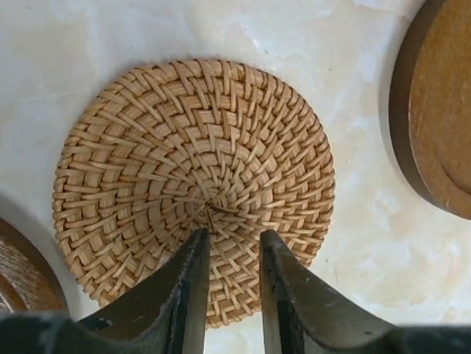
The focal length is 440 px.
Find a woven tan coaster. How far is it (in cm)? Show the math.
Position in the image: (192, 144)
Opposite edges: (59, 163), (330, 214)
Size in pixels = √((330 - 59)² + (214 - 163)²) = 276 px
Physical size ≈ 9.7 cm
Distance from the camera = focal length · physical size / size in pixels = 440 · 9.7 / 276 = 15.5 cm
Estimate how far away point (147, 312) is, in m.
0.08
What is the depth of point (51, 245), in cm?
14.4
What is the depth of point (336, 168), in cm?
17.0
